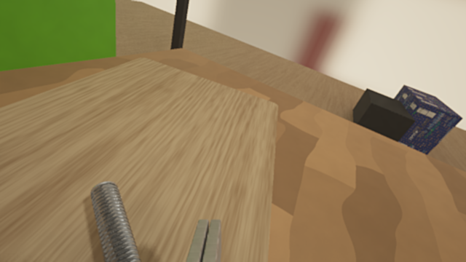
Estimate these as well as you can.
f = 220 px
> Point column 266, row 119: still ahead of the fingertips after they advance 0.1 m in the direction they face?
Yes.
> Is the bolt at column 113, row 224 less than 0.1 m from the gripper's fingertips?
Yes.
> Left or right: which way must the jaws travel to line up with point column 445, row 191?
Right.
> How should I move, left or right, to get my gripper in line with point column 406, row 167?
Right.
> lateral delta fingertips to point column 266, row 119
0.060 m to the right.
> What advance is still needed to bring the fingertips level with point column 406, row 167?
0.239 m.
